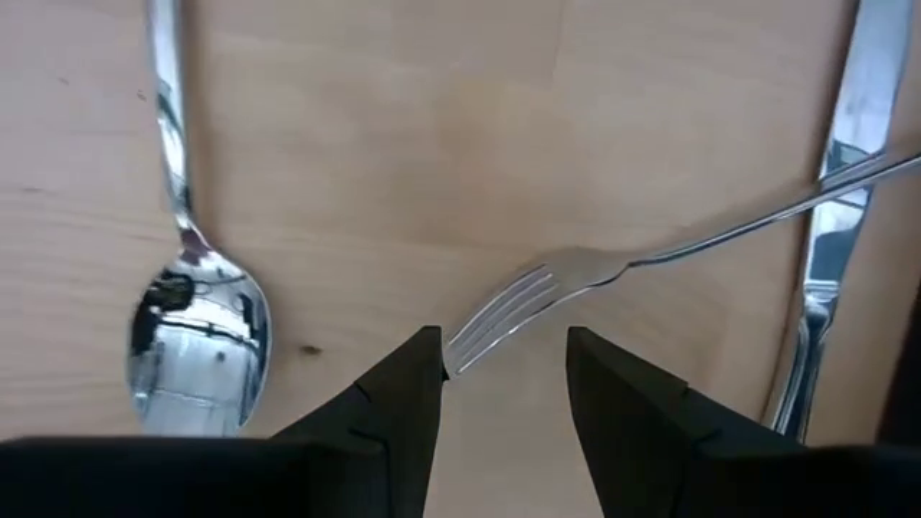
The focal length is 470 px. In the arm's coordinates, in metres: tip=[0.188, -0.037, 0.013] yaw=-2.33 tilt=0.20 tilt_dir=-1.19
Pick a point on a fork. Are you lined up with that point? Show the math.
Fork: at (520, 302)
Going straight down, the gripper lands at: (493, 311)
Offset right in the picture ≈ 0.007 m
Offset up in the picture ≈ 0.003 m
Picture right, in the arm's axes = (cos(yaw), sin(yaw)) = (cos(-2.33), sin(-2.33)) = (-0.688, -0.725)
Picture up, in the arm's axes = (-sin(yaw), cos(yaw)) = (0.725, -0.688)
Move = offset right × picture right + offset up × picture up = 0.007 × (-0.688, -0.725) + 0.003 × (0.725, -0.688) = (-0.003, -0.007) m
New position = tip + move = (0.188, -0.037) + (-0.003, -0.007) = (0.185, -0.044) m
Distance to move = √((-0.003)² + (-0.007)²) = 0.008 m
Lined up (within 0.02 m)? 0.008 < 0.02, so yes
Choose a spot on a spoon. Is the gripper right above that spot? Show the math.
Spoon: at (197, 324)
Going straight down, the gripper lands at: (493, 311)
Offset right in the picture ≈ -0.074 m
Offset up in the picture ≈ 0.003 m
Picture right, in the arm's axes = (cos(yaw), sin(yaw)) = (cos(-2.33), sin(-2.33)) = (-0.688, -0.725)
Picture up, in the arm's axes = (-sin(yaw), cos(yaw)) = (0.725, -0.688)
Move = offset right × picture right + offset up × picture up = -0.074 × (-0.688, -0.725) + 0.003 × (0.725, -0.688) = (0.053, 0.052) m
New position = tip + move = (0.188, -0.037) + (0.053, 0.052) = (0.241, 0.015) m
Distance to move = √(0.053² + 0.052²) = 0.074 m
Lined up (within 0.02 m)? 0.074 ≥ 0.02, so no
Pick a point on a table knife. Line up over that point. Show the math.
Table knife: at (828, 217)
Going straight down, the gripper lands at: (493, 311)
Offset right in the picture ≈ 0.099 m
Offset up in the picture ≈ 0.026 m
Picture right, in the arm's axes = (cos(yaw), sin(yaw)) = (cos(-2.33), sin(-2.33)) = (-0.688, -0.725)
Picture up, in the arm's axes = (-sin(yaw), cos(yaw)) = (0.725, -0.688)
Move = offset right × picture right + offset up × picture up = 0.099 × (-0.688, -0.725) + 0.026 × (0.725, -0.688) = (-0.049, -0.090) m
New position = tip + move = (0.188, -0.037) + (-0.049, -0.090) = (0.139, -0.127) m
Distance to move = √((-0.049)² + (-0.090)²) = 0.102 m
Already lined up (within 0.02 m)? 0.102 ≥ 0.02, so no
